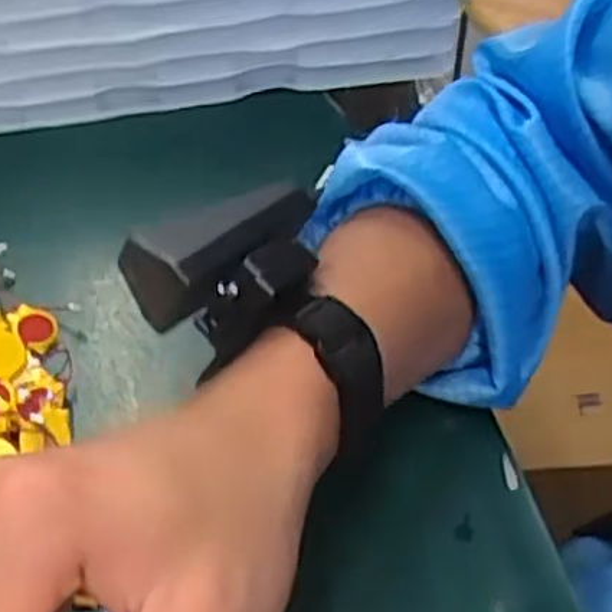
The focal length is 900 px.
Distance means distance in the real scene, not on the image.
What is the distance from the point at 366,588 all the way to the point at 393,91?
28.3 centimetres

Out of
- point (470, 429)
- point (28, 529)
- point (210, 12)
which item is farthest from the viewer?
point (210, 12)

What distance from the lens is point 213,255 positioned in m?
0.298

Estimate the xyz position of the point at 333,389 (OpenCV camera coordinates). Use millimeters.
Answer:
(8, 25, 292)

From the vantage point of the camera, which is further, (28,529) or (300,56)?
(300,56)

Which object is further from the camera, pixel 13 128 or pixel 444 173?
pixel 13 128

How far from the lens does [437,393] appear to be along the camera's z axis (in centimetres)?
37.1

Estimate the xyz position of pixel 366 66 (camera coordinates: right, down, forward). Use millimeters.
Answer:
(33, -131, 493)

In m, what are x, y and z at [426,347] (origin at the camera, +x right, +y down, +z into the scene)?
(0.042, 0.014, 0.340)

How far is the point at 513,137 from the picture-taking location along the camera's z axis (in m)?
0.379

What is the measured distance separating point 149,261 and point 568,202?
0.172 m

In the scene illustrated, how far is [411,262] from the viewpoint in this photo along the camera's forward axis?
13.12 inches

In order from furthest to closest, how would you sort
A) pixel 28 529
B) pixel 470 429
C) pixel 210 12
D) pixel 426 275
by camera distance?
pixel 210 12, pixel 470 429, pixel 426 275, pixel 28 529

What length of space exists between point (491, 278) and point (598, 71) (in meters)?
0.096

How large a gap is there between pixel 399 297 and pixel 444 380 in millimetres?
59

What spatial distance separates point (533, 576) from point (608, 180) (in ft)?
0.506

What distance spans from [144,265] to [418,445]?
13.3 centimetres

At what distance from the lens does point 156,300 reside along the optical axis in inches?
11.78

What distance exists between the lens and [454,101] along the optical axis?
15.59 inches

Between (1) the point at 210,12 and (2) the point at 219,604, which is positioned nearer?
(2) the point at 219,604

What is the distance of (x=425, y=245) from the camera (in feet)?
1.111

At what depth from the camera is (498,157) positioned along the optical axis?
14.82 inches

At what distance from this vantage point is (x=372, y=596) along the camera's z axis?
0.324 metres
